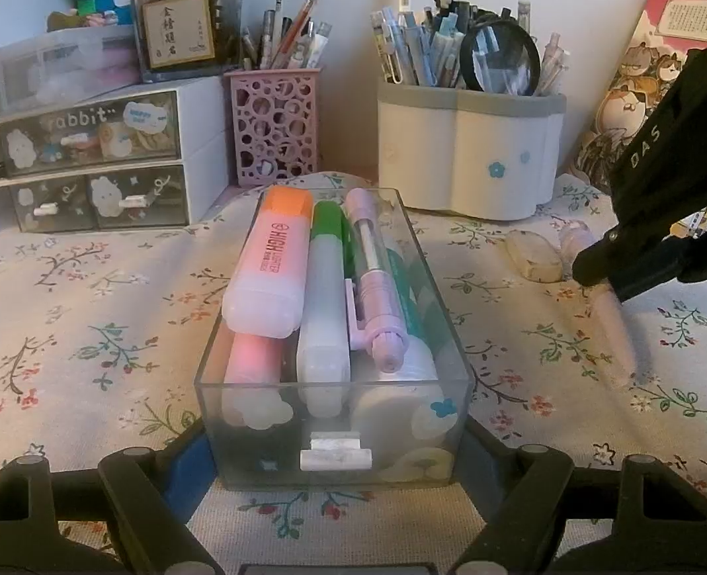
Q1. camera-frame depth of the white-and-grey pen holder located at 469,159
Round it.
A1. ~31 centimeters

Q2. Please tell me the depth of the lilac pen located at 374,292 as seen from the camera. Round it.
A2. ~15 centimeters

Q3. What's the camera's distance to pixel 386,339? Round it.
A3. ~13 centimeters

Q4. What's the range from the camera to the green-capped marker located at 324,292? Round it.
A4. ~15 centimeters

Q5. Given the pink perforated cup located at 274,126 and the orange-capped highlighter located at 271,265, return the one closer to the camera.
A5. the orange-capped highlighter

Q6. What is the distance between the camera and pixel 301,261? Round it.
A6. ~16 centimeters

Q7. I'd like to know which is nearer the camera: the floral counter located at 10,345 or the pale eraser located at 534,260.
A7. the floral counter

